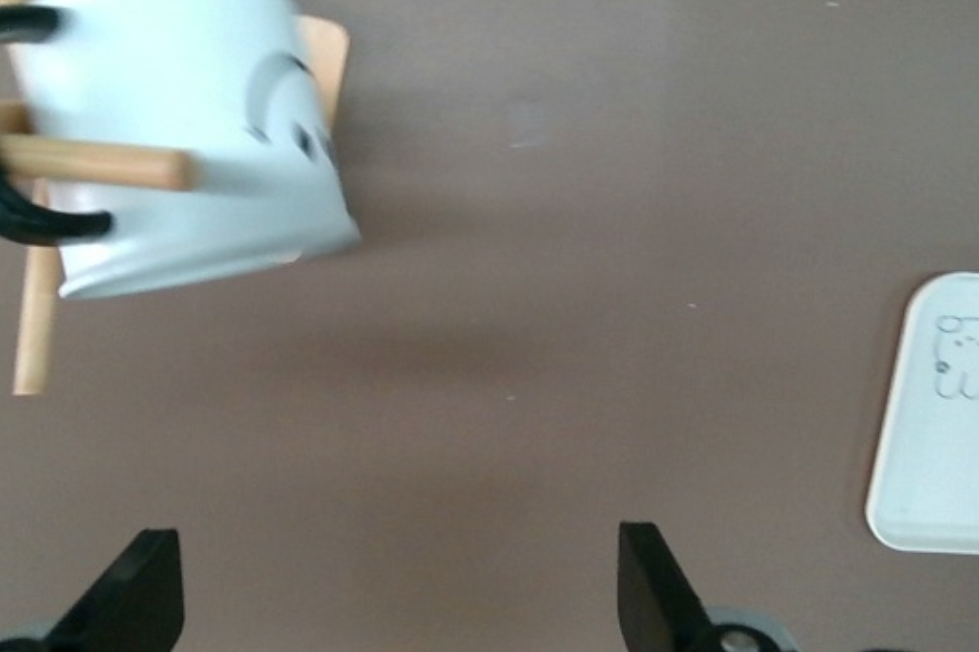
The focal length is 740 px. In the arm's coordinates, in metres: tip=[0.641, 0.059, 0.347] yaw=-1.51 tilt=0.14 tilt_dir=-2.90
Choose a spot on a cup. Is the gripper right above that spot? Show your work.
Cup: pixel (146, 52)
Going straight down, the gripper lands at: (423, 241)
Gap right in the picture ≈ -0.071 m
Gap up in the picture ≈ 0.110 m
Picture right, in the arm's axes = (cos(yaw), sin(yaw)) = (cos(-1.51), sin(-1.51)) = (0.061, -0.998)
Picture up, in the arm's axes = (-sin(yaw), cos(yaw)) = (0.998, 0.061)
Move = gap right × picture right + gap up × picture up = -0.071 × (0.061, -0.998) + 0.110 × (0.998, 0.061) = (0.105, 0.078) m
New position = tip + move = (0.641, 0.059) + (0.105, 0.078) = (0.746, 0.137) m
Length of the move = √(0.105² + 0.078²) = 0.131 m
Lined up (within 0.02 m)? 0.131 ≥ 0.02, so no
